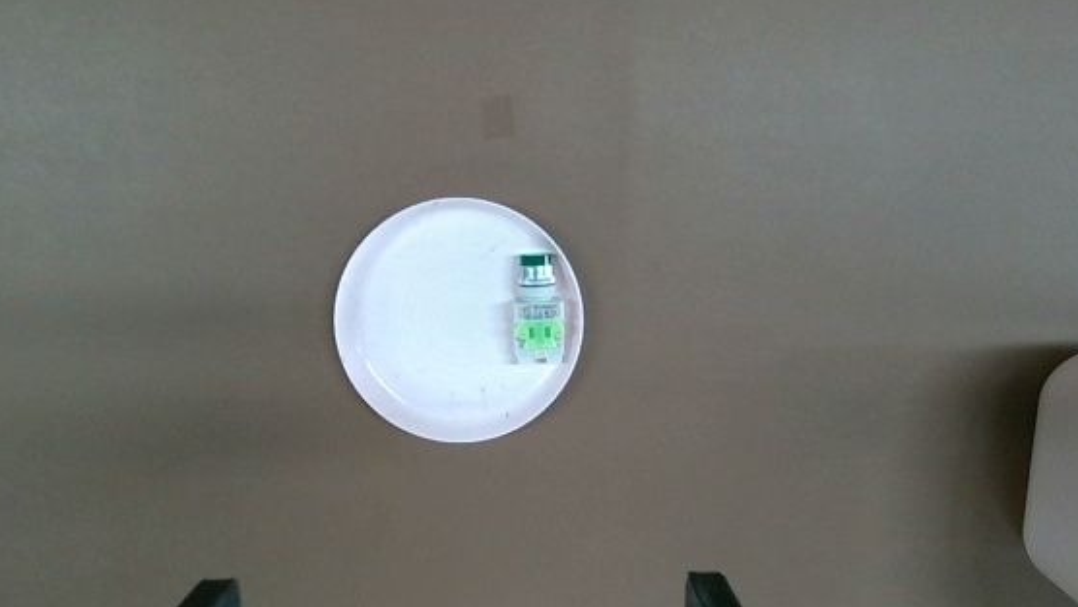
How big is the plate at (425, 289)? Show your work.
True size: about 18.6 cm
Edges: (334, 319), (582, 319)
Size in pixels = 582 - 334 = 248 px
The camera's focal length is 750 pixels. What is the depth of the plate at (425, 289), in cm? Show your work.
Distance = focal length * true size / size in pixels = 750 * 18.6 / 248 = 56.3 cm
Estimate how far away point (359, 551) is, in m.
0.601
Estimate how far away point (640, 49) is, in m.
0.549
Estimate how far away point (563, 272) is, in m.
0.561
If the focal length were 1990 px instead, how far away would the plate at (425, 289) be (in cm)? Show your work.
Distance = focal length * true size / size in pixels = 1990 * 18.6 / 248 = 149.2 cm
